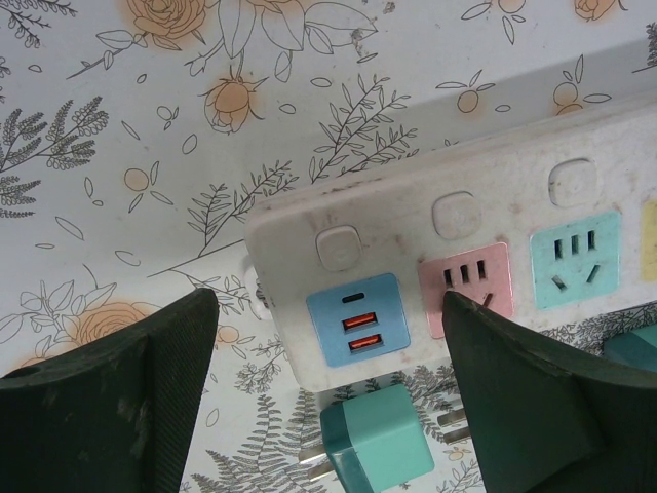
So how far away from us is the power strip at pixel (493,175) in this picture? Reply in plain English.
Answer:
The depth is 13.6 centimeters.
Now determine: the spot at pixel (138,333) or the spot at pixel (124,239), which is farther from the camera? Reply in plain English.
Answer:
Farther: the spot at pixel (124,239)
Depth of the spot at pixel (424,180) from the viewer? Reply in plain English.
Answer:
I'd estimate 13.4 centimeters.
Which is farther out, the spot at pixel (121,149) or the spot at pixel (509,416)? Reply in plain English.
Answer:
The spot at pixel (121,149).
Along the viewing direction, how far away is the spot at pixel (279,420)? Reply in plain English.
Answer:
Looks like 20.4 centimeters.
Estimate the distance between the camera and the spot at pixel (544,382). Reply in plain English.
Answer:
Its depth is about 7.7 centimeters.
